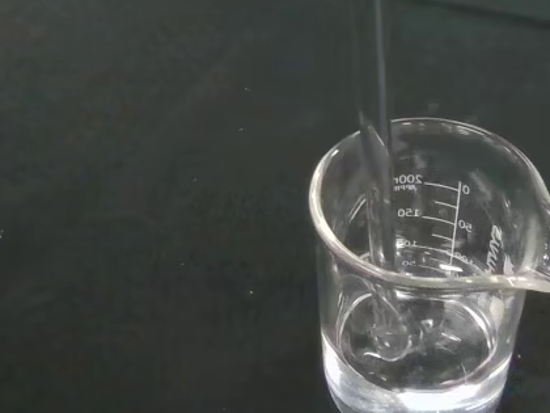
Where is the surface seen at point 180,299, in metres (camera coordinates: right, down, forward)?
(-0.040, 0.039, 0.333)

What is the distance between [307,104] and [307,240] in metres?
0.091

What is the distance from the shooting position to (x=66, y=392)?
0.307 metres

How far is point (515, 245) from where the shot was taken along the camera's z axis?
251mm

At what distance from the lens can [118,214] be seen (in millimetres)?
367

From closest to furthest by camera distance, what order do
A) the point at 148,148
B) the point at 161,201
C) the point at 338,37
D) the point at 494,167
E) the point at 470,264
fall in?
the point at 494,167
the point at 470,264
the point at 161,201
the point at 148,148
the point at 338,37

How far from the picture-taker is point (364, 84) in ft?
1.370

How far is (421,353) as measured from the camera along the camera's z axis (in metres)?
0.269

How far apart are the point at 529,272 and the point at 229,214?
0.167 meters

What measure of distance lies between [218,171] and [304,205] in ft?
0.156

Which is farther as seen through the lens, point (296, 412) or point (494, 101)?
point (494, 101)

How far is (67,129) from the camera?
41.0 centimetres

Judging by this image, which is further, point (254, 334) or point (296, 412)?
point (254, 334)

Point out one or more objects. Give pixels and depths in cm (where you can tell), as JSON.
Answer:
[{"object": "beaker", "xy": [426, 285]}, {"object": "rod", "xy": [373, 49], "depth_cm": 43.5}, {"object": "clear liquid", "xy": [413, 357]}]

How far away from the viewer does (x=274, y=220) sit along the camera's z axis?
35.9 cm

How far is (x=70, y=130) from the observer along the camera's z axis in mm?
409

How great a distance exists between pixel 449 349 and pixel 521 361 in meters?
0.053

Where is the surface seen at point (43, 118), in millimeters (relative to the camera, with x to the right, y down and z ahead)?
(-122, -46, 417)
